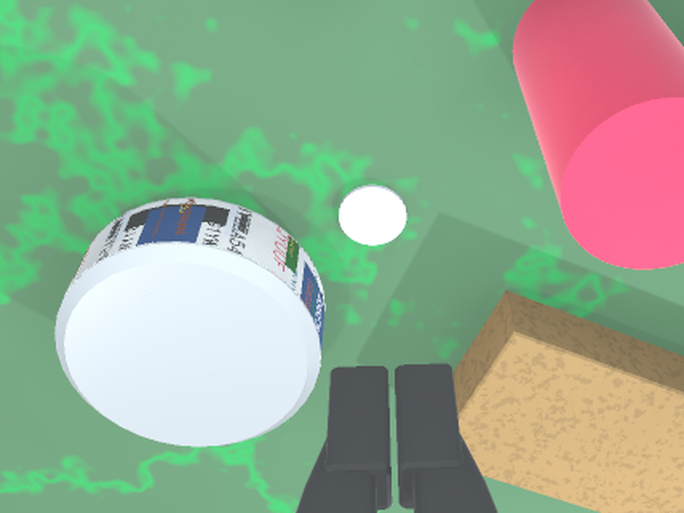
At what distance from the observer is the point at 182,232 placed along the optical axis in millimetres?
279

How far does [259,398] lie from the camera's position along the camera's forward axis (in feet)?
0.994

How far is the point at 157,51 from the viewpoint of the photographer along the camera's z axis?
273 mm

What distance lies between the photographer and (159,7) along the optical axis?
0.870ft

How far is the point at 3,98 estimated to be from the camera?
0.930 ft

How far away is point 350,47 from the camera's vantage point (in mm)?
270

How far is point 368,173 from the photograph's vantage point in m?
0.294

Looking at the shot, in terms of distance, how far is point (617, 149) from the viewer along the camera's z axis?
0.191 meters

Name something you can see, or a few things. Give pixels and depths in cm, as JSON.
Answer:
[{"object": "can", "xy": [194, 323], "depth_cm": 28.6}, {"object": "box", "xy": [601, 416], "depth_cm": 31.7}, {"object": "cylinder", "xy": [630, 127], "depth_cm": 18.8}, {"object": "coin", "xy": [373, 214], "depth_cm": 30.0}]
